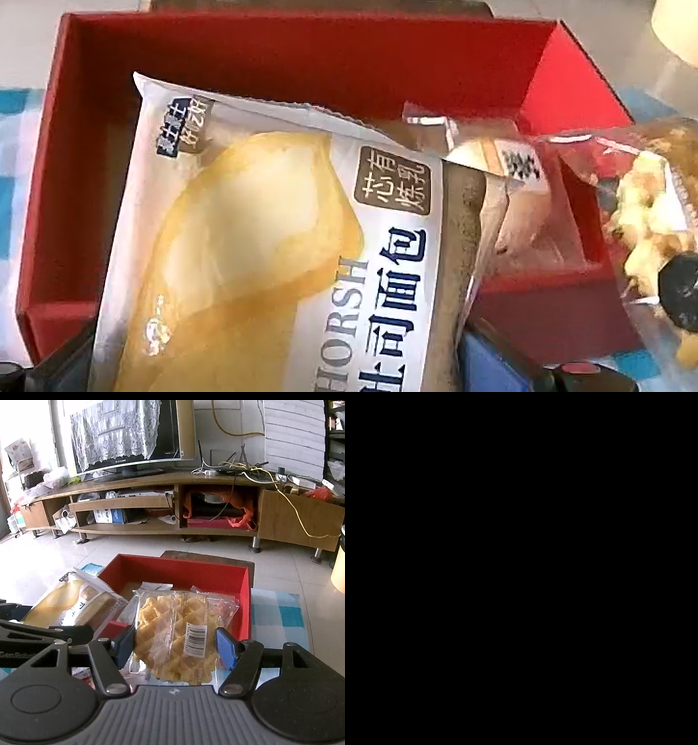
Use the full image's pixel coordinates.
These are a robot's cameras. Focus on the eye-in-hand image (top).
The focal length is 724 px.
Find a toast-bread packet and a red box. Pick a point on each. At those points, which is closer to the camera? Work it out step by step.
Toast-bread packet: at (288, 326), depth: about 13.4 cm
Red box: at (306, 52), depth: about 38.4 cm
Depths: 13.4 < 38.4
Closer: toast-bread packet
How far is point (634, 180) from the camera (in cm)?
16.9
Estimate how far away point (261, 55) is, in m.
0.38
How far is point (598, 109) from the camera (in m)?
0.36
